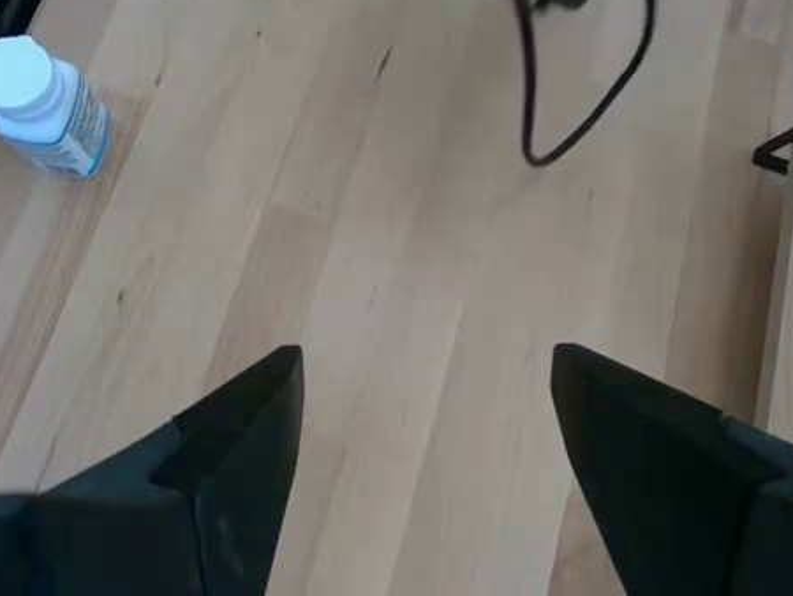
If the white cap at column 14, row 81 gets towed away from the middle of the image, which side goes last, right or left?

right

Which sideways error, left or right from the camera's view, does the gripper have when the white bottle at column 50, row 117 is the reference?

right

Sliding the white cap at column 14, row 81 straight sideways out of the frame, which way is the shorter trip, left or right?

left

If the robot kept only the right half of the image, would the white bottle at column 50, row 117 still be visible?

no

